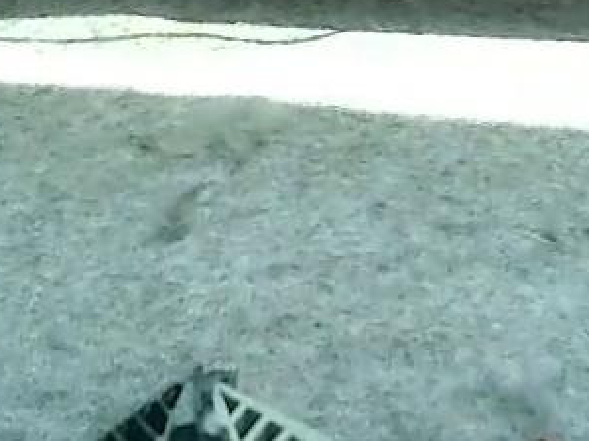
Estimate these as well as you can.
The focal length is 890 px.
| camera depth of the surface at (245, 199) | 294 mm |
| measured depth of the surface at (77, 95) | 336 mm |
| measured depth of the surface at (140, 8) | 380 mm |
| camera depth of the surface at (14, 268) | 272 mm |
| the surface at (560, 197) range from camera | 296 mm |
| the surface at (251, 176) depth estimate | 303 mm |
